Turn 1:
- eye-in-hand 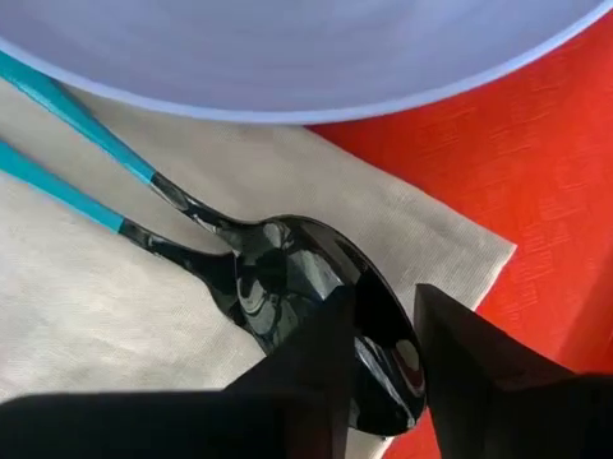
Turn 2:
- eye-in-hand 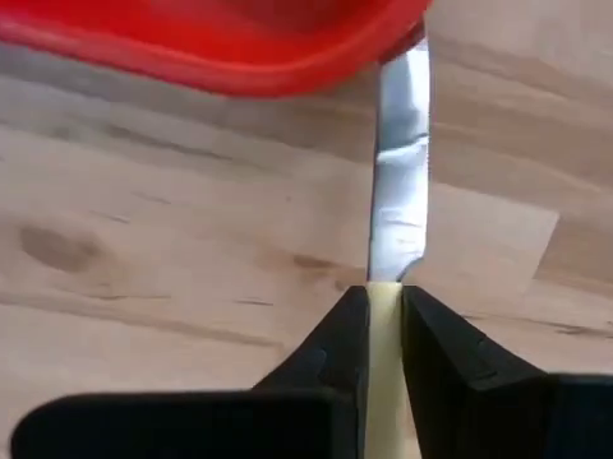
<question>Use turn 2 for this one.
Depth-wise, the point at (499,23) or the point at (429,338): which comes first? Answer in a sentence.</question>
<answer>Of the point at (499,23) and the point at (429,338), the lower depth value goes to the point at (429,338).</answer>
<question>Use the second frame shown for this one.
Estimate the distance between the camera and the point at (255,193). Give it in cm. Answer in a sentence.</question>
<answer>Relative to the camera, the point at (255,193) sits at a depth of 17.0 centimeters.</answer>
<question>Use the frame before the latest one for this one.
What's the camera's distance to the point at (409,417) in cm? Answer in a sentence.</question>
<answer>The point at (409,417) appears at a camera distance of 9.1 centimeters.</answer>
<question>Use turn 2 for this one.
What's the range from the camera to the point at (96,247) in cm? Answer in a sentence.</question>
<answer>Seen from the camera, the point at (96,247) lies at a depth of 17.8 centimeters.</answer>
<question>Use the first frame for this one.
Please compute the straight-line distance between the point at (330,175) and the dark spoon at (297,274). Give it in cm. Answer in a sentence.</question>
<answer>Measured point to point, the point at (330,175) and the dark spoon at (297,274) are 3.3 centimeters apart.</answer>
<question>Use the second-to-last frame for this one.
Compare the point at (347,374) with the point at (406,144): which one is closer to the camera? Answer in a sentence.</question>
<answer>Between the point at (347,374) and the point at (406,144), the one closer to the camera is the point at (347,374).</answer>
